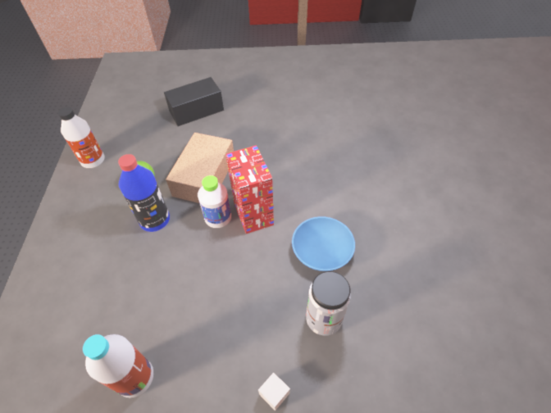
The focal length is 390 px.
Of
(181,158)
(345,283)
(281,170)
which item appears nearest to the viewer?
(345,283)

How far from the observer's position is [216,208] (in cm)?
76.7

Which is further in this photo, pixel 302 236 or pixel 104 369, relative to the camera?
pixel 302 236

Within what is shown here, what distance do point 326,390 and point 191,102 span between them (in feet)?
2.380

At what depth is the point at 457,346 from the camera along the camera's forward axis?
670 mm

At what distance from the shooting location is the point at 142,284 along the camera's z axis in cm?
74.5

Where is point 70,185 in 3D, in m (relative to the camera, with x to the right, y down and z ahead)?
(-0.484, -0.049, 0.898)

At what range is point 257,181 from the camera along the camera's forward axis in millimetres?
693

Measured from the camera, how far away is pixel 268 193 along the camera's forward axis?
73.0cm

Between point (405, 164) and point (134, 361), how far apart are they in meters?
0.706

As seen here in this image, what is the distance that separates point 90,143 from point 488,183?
91.2 cm

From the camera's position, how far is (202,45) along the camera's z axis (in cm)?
267.3

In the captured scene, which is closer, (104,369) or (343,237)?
(104,369)

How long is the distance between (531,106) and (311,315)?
854mm

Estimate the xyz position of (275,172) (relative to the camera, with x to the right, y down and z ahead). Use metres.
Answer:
(0.000, -0.080, 0.911)

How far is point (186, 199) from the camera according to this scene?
34.02 inches

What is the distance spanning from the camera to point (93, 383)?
639mm

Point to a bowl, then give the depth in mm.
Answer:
(323, 243), 789 mm

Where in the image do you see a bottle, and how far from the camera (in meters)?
(117, 365), 0.531 meters

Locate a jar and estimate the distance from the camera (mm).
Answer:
(327, 302), 582 mm
